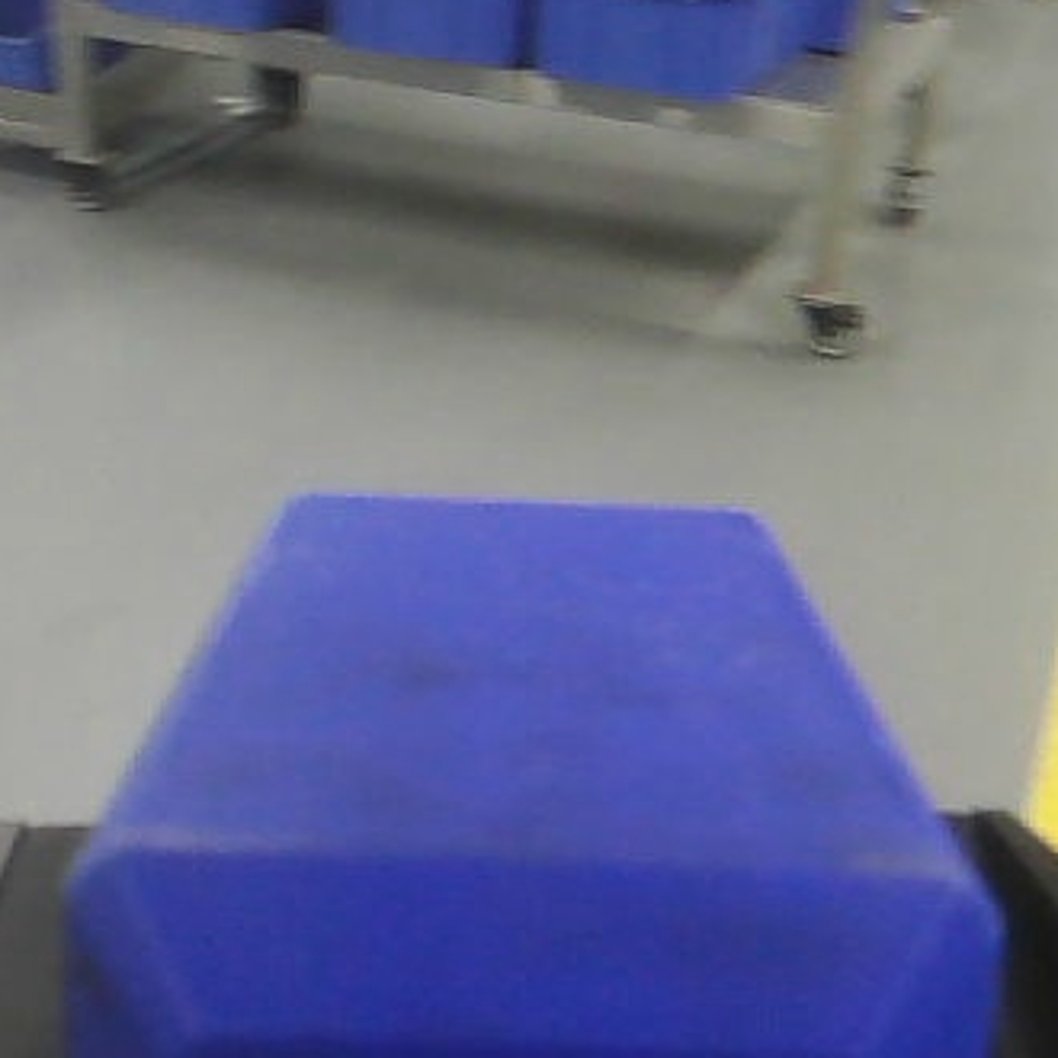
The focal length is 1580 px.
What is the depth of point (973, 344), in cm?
255.0
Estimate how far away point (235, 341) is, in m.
2.491
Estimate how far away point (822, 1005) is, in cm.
7.1
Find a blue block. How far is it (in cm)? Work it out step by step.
Position in the image: (533, 944)
Edge pixels: (68, 905), (992, 905)
Size in pixels = 992 - 68 = 924 px
Real size ≈ 4.5 cm
Distance = focal length × real size / size in pixels = 1580 × 4.5 / 924 = 7.7 cm
